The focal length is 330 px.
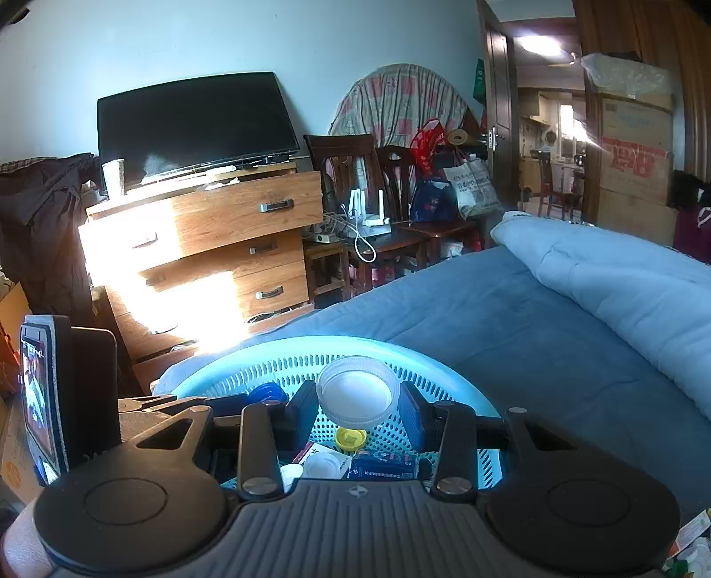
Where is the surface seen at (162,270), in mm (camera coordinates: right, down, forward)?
(-688, -139, 1007)

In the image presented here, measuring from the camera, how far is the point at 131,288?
950 mm

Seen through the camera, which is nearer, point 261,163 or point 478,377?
point 478,377

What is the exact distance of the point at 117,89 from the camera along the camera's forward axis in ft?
3.072

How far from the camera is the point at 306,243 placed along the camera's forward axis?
4.645 ft

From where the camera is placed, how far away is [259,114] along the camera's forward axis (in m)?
1.270

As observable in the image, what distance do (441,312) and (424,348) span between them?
0.151 m

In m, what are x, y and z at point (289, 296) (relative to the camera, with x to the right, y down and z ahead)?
(-0.288, -0.059, 1.364)

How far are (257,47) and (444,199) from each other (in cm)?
135.4

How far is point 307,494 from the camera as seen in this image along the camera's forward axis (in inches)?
2.17

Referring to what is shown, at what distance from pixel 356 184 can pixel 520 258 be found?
3.636 ft

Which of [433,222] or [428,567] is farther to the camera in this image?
[433,222]

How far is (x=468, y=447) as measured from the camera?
0.071 m

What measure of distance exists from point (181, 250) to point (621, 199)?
183.9 centimetres

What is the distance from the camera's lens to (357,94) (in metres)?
1.617

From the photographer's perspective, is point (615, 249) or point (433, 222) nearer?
point (615, 249)

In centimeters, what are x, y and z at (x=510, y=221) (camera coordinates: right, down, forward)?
(55.3, -32.4, 109.0)

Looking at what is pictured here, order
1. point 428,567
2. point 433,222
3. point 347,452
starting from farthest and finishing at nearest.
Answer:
point 433,222 > point 347,452 > point 428,567

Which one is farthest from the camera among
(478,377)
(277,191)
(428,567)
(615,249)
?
(277,191)

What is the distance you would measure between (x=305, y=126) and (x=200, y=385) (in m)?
1.601

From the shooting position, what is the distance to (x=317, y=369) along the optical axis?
0.432 meters

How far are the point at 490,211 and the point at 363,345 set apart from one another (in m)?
1.819

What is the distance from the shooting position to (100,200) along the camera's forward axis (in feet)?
2.992
